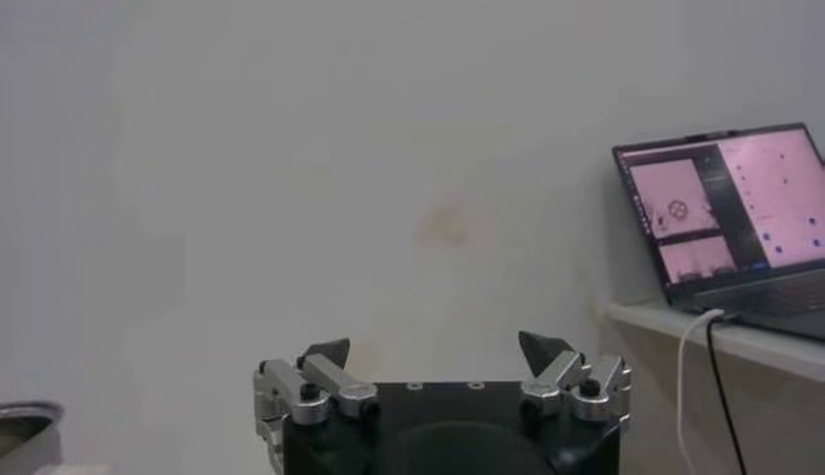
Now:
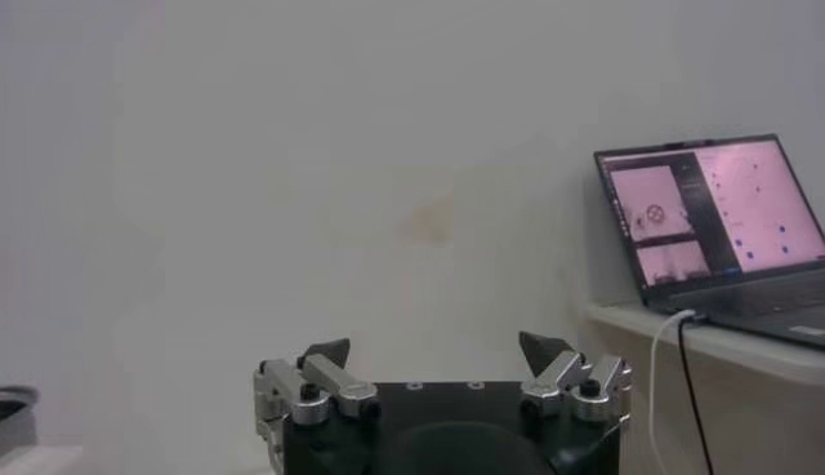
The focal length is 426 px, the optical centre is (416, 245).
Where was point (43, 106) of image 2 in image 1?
[59, 119]
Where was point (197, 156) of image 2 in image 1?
[211, 164]
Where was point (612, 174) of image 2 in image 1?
[632, 170]
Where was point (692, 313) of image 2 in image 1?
[721, 312]
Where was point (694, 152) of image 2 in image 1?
[717, 144]
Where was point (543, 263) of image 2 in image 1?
[562, 263]
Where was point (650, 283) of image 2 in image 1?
[674, 281]
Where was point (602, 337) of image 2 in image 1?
[624, 338]
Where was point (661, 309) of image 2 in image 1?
[687, 308]
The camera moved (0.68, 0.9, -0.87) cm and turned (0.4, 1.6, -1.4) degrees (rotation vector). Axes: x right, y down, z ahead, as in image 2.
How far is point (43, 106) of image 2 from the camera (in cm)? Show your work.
Match in image 1: (59, 119)
Lens distortion: small
Without the rotation = (59, 119) rotated by (-0.4, -1.6, 1.4) degrees = (42, 110)
Disparity in y = 110 - 106 = 4 px, too small to triangulate
Depth by eye ~ 56.0 cm
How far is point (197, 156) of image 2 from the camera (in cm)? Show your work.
Match in image 1: (211, 164)
Lens distortion: small
Without the rotation = (211, 164) rotated by (-0.4, -1.6, 1.4) degrees = (198, 161)
Disparity in y = 161 - 156 = 5 px, too small to triangulate
Depth by eye ~ 59.4 cm
